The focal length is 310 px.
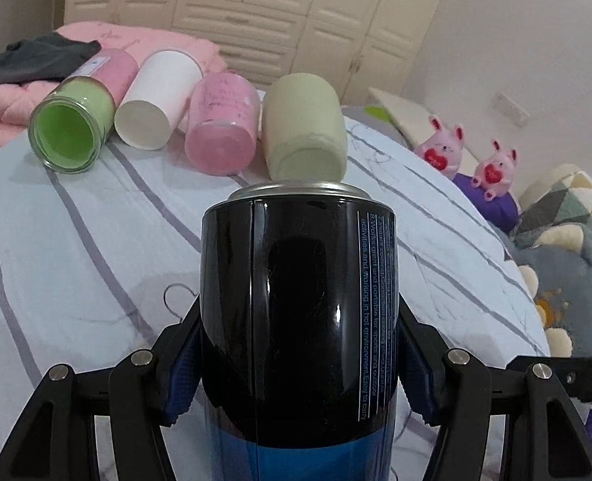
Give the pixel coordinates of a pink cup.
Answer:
(222,123)

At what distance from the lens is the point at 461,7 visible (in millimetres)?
1193

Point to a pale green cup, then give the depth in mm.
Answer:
[304,129], 210 mm

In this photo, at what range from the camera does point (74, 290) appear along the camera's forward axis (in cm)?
13.5

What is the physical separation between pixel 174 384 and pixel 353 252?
5.9cm

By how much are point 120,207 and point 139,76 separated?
0.407 ft

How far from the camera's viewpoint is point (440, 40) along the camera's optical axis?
1.43 m

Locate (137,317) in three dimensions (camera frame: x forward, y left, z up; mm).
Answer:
(140, 81, -41)

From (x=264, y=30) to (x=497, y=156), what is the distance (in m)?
1.50

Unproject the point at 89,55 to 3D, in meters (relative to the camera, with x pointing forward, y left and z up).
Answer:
(0.664, 0.653, 0.563)

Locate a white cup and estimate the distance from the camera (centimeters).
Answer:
(157, 100), 20.2 centimeters

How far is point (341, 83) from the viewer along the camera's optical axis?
181.1 centimetres

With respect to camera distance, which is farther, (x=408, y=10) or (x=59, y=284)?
(x=408, y=10)

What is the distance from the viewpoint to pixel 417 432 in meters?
0.13

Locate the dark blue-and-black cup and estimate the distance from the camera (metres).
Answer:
(299, 362), 0.072 metres

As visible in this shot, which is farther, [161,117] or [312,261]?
[161,117]

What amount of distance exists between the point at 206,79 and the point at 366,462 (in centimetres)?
26.8

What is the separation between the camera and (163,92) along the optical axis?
0.686 ft

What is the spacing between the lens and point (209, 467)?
0.10 m

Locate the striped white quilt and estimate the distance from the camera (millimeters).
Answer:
(55,278), 134 millimeters

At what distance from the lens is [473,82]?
3.998 feet

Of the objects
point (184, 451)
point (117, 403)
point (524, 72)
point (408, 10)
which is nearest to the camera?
point (117, 403)

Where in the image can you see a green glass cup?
[69,129]
